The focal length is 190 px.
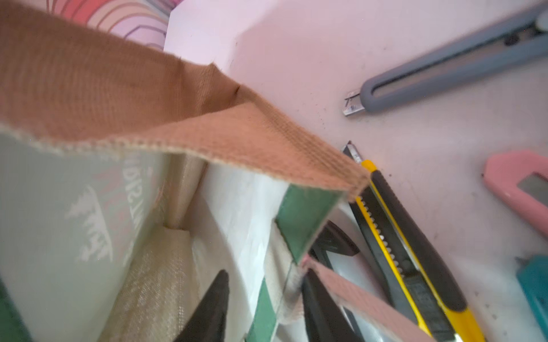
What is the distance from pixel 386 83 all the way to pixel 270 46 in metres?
0.171

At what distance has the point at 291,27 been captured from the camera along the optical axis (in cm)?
24.4

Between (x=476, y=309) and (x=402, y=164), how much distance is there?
0.092 m

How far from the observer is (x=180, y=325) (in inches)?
7.33

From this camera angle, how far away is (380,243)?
14.1 centimetres

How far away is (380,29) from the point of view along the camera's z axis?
174 millimetres

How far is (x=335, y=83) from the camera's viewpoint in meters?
0.194

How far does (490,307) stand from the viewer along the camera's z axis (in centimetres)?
11.4

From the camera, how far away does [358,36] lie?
18.5cm

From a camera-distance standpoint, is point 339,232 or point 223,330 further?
point 339,232

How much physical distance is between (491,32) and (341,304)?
178mm

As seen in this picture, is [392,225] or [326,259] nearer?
[392,225]

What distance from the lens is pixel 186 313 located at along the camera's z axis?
0.194 m

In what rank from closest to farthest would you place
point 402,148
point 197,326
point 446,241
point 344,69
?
point 197,326, point 446,241, point 402,148, point 344,69

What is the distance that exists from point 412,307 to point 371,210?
6.0cm

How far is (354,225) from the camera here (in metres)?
0.167

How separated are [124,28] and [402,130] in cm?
69.7

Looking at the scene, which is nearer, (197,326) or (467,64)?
(197,326)

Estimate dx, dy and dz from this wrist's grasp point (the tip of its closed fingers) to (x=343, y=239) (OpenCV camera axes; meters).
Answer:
(0.063, 0.002, 0.061)

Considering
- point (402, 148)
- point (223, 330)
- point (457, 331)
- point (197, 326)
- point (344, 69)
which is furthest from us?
point (344, 69)

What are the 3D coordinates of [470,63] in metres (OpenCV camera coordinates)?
(0.132, -0.064, 0.123)

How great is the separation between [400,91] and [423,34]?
4.9 centimetres

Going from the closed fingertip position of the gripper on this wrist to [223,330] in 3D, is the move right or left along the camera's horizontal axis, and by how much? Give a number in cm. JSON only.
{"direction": "left", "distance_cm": 1.9}

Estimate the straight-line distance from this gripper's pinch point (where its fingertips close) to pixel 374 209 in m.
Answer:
0.100

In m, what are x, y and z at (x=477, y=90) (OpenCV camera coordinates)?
(0.141, -0.050, 0.128)

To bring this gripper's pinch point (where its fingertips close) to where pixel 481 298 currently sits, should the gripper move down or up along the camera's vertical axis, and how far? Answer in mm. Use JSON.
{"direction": "down", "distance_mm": 21}

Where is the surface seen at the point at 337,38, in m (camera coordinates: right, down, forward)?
(0.075, -0.129, 0.200)
